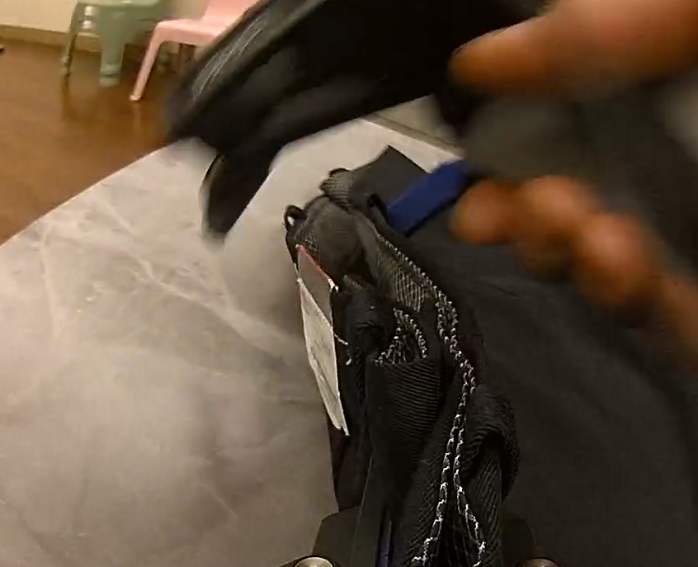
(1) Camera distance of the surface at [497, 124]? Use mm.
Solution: 116 mm
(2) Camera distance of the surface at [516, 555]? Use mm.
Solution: 80 mm
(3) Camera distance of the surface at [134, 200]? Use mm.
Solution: 331 mm
